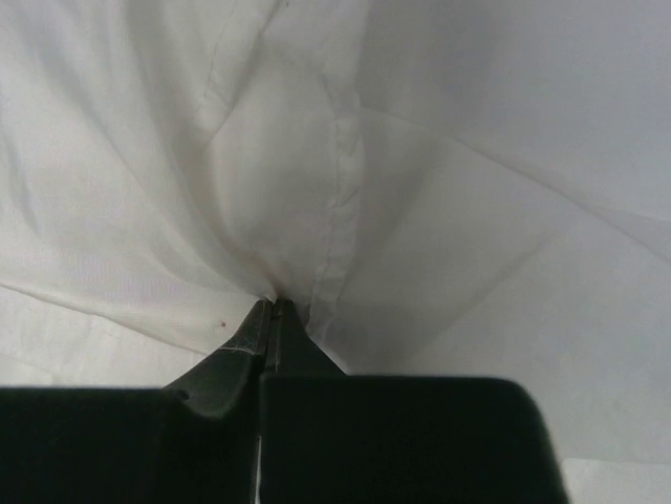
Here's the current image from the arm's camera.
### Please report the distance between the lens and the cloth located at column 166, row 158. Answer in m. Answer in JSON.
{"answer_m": 0.133}

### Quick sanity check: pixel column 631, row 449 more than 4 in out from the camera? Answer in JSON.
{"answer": true}

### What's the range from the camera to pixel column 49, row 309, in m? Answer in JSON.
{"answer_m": 0.171}

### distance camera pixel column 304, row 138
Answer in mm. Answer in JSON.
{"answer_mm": 119}

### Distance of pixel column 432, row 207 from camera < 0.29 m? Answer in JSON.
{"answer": true}

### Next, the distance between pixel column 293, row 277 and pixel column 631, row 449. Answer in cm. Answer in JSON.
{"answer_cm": 10.6}

